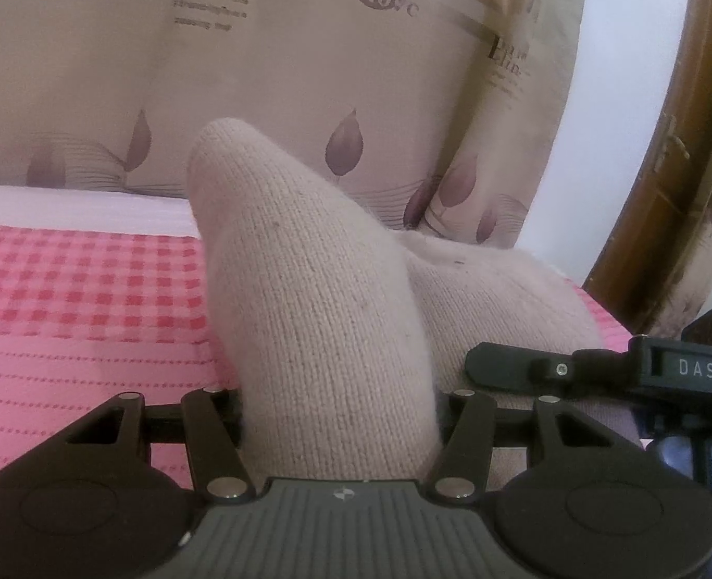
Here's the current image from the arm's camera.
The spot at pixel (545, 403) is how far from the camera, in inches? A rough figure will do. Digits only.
4
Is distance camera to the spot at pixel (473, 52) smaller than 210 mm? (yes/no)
No.
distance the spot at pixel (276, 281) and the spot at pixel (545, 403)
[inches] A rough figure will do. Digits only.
3
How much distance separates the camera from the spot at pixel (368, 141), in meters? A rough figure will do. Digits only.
0.49
